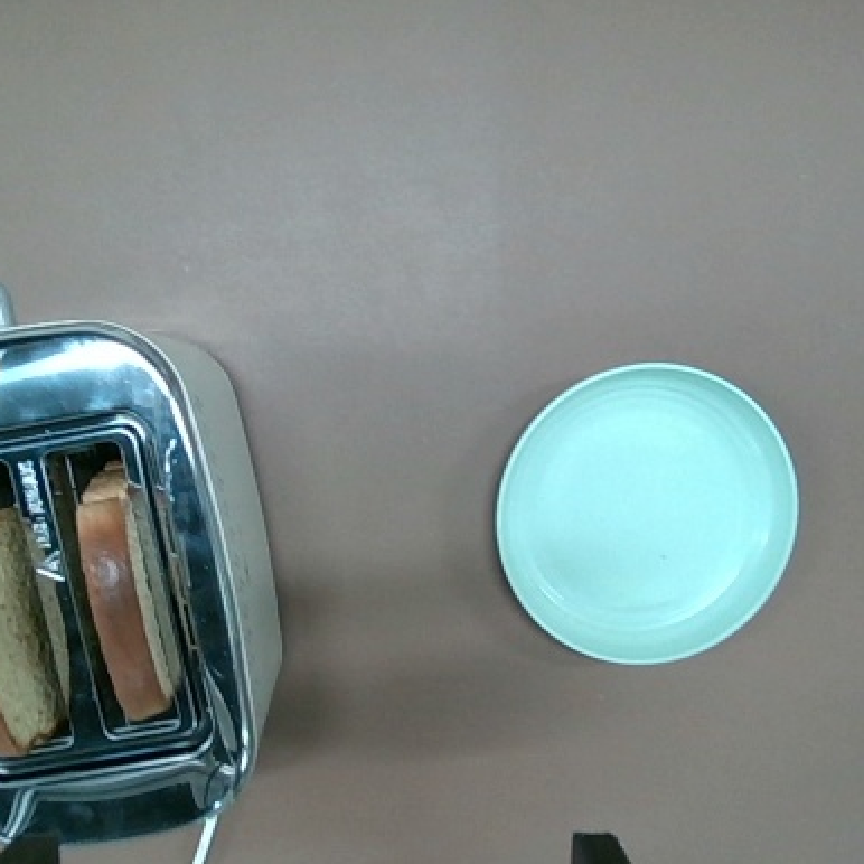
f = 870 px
Which way should a virtual pan shift the view, left or right, so that the toaster drifts toward the centre?

left

If the camera pans steadily, which direction, right or left, keeps the toaster in view the longest?

left

